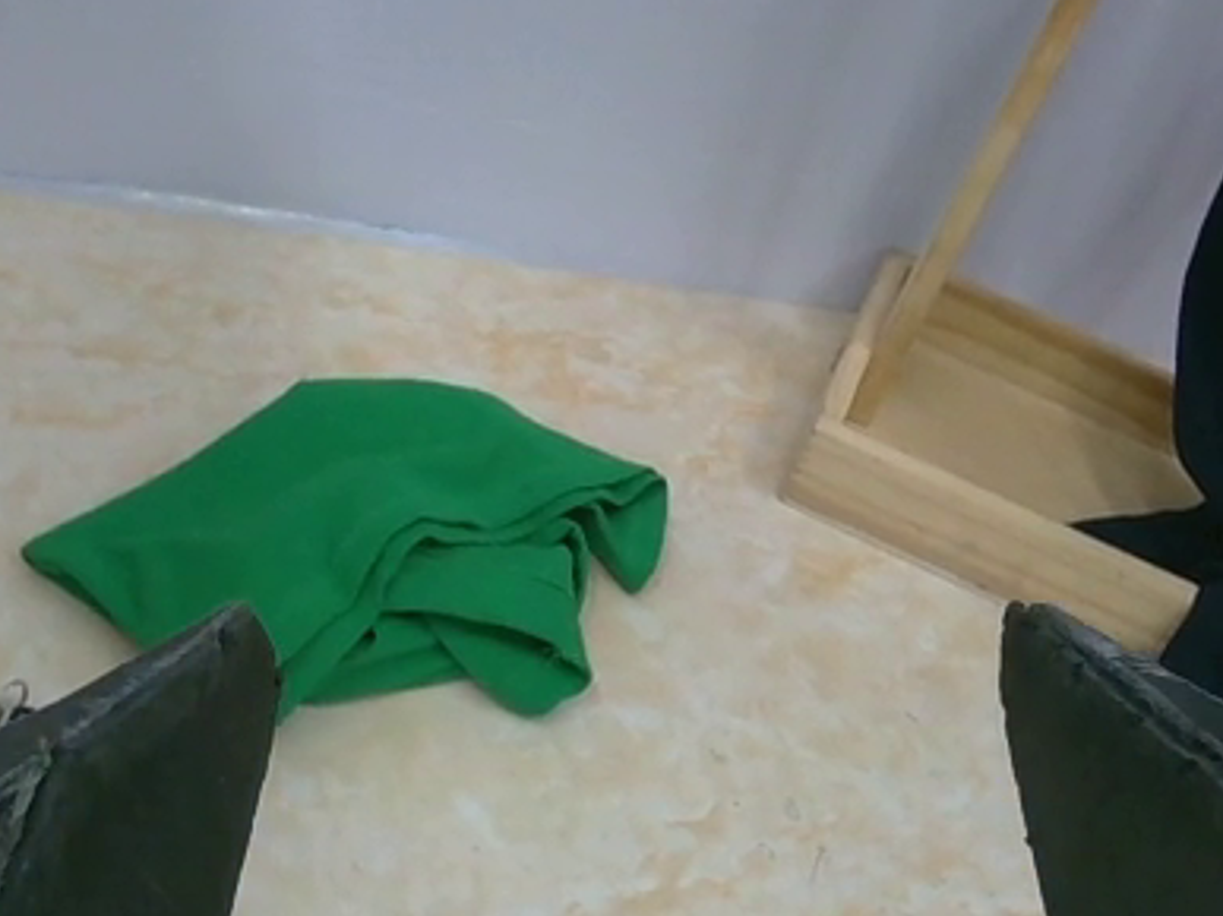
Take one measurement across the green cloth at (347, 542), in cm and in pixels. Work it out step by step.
Real span ≈ 26.5 cm
Edge pixels: (43, 535), (659, 551)
Span in the image = √((659 - 43)² + (551 - 535)²) = 616 px
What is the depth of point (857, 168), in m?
0.780
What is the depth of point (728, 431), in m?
0.699
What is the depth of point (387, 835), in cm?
45.3
